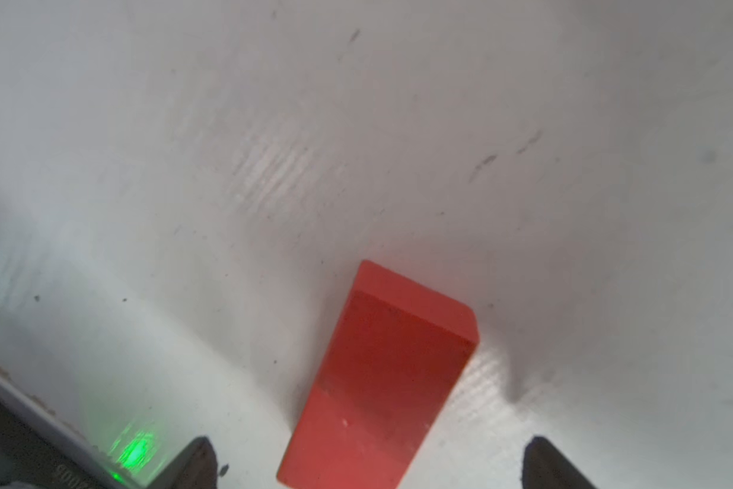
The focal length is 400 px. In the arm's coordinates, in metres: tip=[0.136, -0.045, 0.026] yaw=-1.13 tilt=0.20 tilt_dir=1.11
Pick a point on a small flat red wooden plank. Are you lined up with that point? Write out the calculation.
Small flat red wooden plank: pixel (381, 384)
Where the gripper would land: (349, 430)
Offset right in the picture ≈ 0.008 m
Offset up in the picture ≈ 0.014 m
Picture right, in the arm's axes = (cos(yaw), sin(yaw)) = (cos(-1.13), sin(-1.13)) = (0.427, -0.904)
Picture up, in the arm's axes = (-sin(yaw), cos(yaw)) = (0.904, 0.427)
Move = offset right × picture right + offset up × picture up = 0.008 × (0.427, -0.904) + 0.014 × (0.904, 0.427) = (0.016, -0.001) m
Goal = tip + move = (0.136, -0.045) + (0.016, -0.001) = (0.152, -0.046) m
Length of the move = √(0.016² + (-0.001)²) = 0.016 m
Lined up (within 0.02 m)? 0.016 < 0.02, so yes
